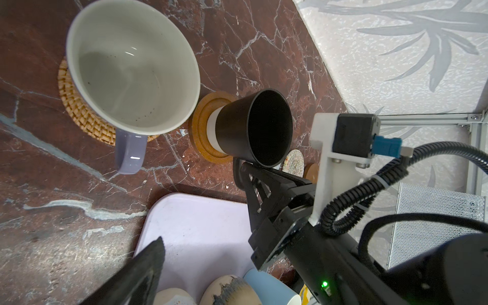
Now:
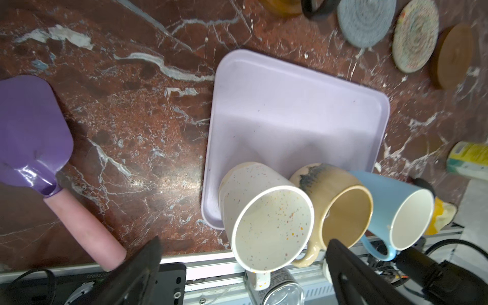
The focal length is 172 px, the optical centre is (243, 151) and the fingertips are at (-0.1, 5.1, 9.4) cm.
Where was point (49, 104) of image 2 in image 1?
out of view
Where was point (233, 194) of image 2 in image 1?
out of view
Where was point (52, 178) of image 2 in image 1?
out of view
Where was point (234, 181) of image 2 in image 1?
out of view
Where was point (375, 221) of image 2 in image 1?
out of view
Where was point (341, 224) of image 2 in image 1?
out of view
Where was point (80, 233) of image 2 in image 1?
out of view
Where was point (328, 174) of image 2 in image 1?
[236, 296]
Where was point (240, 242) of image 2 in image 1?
out of view
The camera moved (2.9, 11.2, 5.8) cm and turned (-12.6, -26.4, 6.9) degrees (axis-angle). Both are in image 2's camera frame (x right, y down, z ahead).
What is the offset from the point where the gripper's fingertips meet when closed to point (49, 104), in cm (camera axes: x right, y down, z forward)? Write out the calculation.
Match in image 1: out of view, so can't triangulate
Depth ≈ 16.2 cm
Right of the camera ≈ -18.3 cm
Down from the camera ≈ -4.2 cm
From the fingertips = (right, down, depth) - fingertips = (-18.3, -4.2, 16.2) - (-0.1, 5.1, 9.4) = (-18.2, -9.3, 6.8) cm
Between the fingers? no
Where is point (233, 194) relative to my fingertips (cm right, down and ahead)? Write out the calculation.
Match in image 1: out of view, so can't triangulate
Depth ≈ 17.6 cm
Right of the camera ≈ -1.0 cm
Down from the camera ≈ 4.1 cm
From the fingertips = (right, down, depth) - fingertips = (-1.0, 4.1, 17.6) - (-0.1, 5.1, 9.4) = (-0.9, -1.0, 8.2) cm
Between the fingers? no
